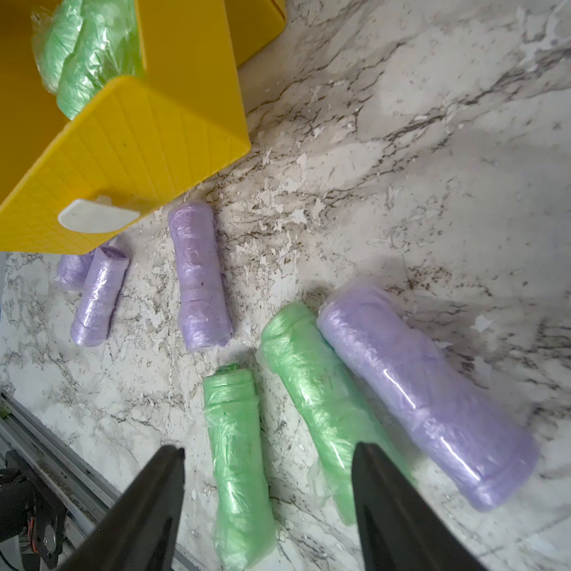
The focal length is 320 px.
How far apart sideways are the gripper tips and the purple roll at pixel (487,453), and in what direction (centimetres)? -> Roughly 8.9 cm right for the purple roll at pixel (487,453).
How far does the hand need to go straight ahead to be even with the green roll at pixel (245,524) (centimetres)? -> 5.2 cm.
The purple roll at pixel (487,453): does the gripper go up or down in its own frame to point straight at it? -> In gripper coordinates, the vertical direction toward the purple roll at pixel (487,453) is down.
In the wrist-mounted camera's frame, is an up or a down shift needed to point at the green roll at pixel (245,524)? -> Shift down, then it points at the green roll at pixel (245,524).
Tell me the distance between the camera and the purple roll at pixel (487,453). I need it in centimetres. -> Looks like 12.6 cm.
